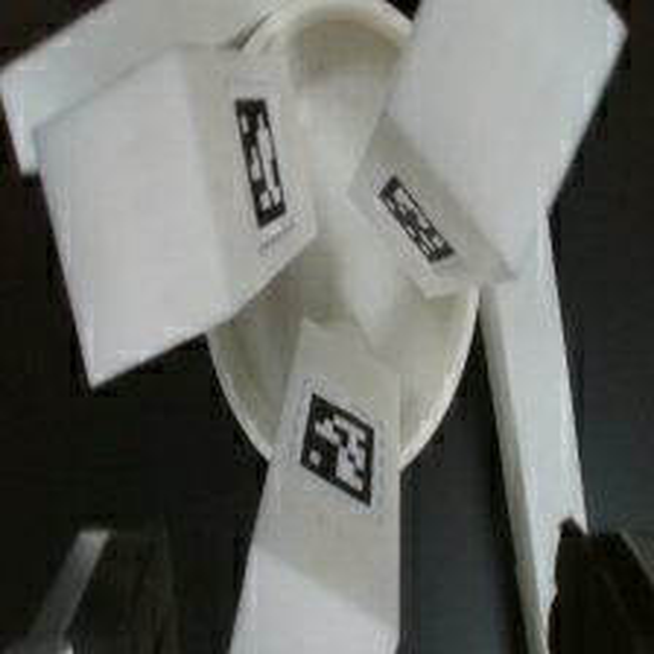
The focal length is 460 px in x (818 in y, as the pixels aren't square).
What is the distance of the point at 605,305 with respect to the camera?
193 mm

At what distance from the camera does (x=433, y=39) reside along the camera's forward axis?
9.4 centimetres

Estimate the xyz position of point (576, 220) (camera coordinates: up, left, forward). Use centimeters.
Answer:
(2.3, -10.0, 18.9)

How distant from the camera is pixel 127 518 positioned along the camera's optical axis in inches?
8.21

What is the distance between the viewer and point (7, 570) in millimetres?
212

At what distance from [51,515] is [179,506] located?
0.058 meters

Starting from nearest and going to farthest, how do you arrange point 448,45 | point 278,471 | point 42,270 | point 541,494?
point 448,45 < point 278,471 < point 541,494 < point 42,270

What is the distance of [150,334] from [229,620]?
0.134 metres

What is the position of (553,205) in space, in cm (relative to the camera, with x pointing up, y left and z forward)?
(2.7, -9.0, 18.9)

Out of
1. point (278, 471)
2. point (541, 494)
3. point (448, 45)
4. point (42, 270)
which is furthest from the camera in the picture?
point (42, 270)

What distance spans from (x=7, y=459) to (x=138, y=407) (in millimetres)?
62

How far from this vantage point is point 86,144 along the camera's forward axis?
0.323ft

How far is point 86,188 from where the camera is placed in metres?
0.099

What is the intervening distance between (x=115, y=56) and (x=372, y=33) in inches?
3.55

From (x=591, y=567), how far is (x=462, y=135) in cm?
5.1

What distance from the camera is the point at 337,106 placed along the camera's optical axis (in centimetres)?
17.9

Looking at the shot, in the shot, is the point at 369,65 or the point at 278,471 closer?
the point at 278,471

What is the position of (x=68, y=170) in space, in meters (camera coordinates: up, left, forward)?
(0.018, 0.056, 0.099)

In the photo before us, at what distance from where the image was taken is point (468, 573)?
20.9 centimetres

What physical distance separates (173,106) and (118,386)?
0.127m

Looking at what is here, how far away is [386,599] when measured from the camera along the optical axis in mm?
106

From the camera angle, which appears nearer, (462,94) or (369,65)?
(462,94)

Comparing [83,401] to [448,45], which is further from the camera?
[83,401]
